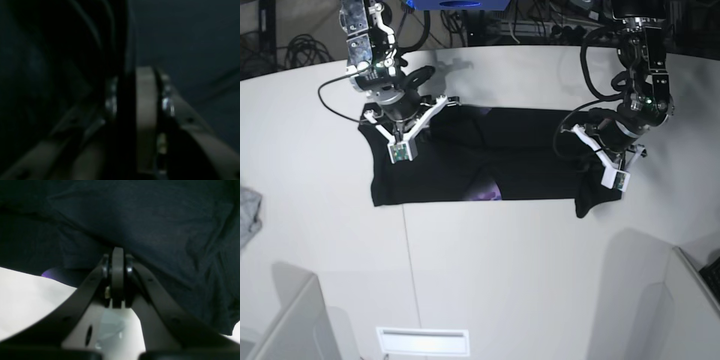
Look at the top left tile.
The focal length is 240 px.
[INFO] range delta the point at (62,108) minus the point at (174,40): -27 millimetres
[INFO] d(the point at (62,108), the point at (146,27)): 88 millimetres
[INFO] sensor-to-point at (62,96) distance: 162 millimetres
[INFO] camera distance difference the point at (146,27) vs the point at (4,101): 27 millimetres
